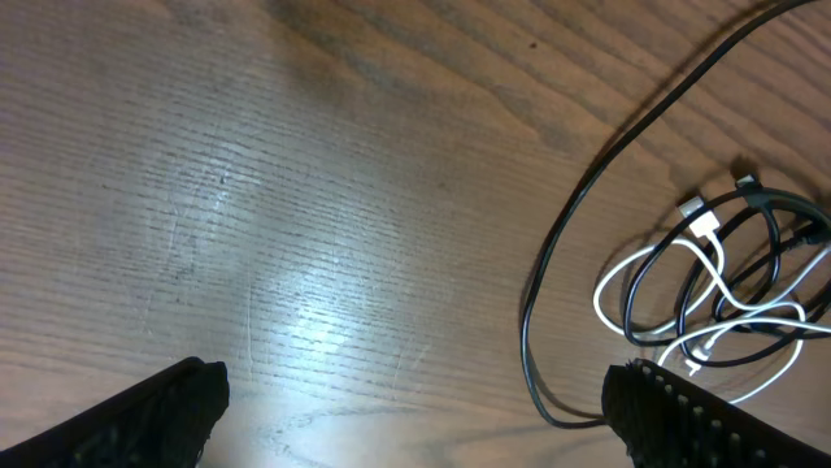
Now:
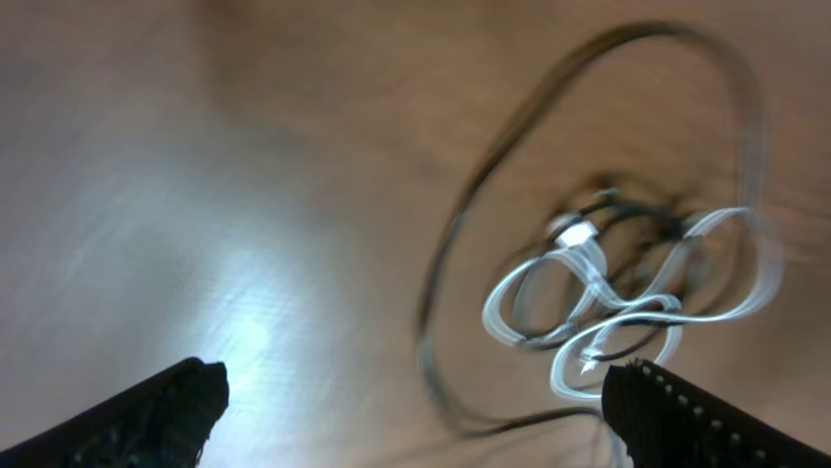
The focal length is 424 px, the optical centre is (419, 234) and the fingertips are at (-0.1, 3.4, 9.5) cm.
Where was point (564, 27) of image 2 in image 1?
out of view
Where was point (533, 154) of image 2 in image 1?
[669, 131]
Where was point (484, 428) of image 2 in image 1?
[572, 421]
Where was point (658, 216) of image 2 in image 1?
[805, 213]
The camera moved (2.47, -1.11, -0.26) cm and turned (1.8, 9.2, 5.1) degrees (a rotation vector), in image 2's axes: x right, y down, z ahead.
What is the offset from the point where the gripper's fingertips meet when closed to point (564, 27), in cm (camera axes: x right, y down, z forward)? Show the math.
Same point in image 1: out of view, so can't triangulate
Depth ~ 21.3 cm
Right of the camera ~ 7.4 cm
Down from the camera ~ -10.5 cm
Offset = (right, down, depth) - fingertips = (7.4, -10.5, 21.3) - (-0.1, 3.4, 9.5) = (7.5, -13.9, 11.8) cm
Would the fingertips close on that exact spot? no
